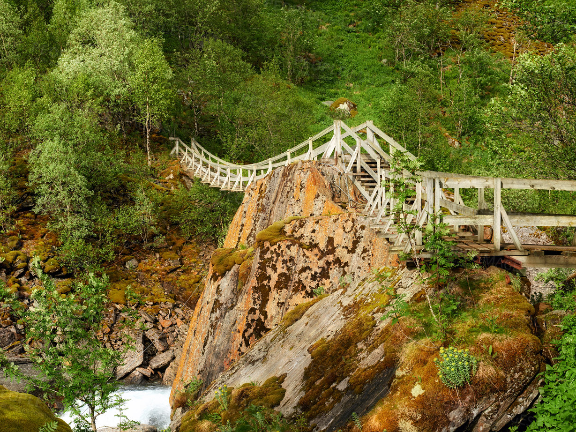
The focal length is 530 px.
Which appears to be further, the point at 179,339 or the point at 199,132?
the point at 199,132

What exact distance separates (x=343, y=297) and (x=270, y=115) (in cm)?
1833

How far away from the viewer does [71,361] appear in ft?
27.2

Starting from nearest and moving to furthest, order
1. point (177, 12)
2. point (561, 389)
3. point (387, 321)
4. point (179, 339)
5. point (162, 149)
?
point (561, 389), point (387, 321), point (179, 339), point (162, 149), point (177, 12)

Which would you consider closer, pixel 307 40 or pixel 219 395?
pixel 219 395

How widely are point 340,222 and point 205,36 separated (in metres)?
28.4

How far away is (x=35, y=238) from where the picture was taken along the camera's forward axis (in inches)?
872

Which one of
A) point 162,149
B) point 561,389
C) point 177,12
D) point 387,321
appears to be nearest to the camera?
point 561,389

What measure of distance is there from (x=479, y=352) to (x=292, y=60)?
31.1 meters

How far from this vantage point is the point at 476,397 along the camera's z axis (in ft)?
18.2

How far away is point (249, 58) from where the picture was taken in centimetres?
3558

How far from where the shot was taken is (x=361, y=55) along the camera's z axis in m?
36.5

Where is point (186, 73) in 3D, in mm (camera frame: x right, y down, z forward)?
(-5451, -7669, 28461)

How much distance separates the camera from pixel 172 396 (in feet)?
43.0

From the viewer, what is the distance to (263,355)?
9007 millimetres

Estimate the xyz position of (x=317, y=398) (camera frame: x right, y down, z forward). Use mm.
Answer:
(379, 2378, 6978)

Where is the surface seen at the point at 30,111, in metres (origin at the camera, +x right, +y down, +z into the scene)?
(-11.62, -4.71, 23.94)

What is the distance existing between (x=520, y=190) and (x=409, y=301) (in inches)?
461

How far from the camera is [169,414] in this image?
49.9ft

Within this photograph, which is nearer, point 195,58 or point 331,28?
point 195,58

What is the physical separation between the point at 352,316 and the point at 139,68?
2146cm

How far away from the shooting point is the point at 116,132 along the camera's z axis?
25971 millimetres

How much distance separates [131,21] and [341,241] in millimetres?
25515
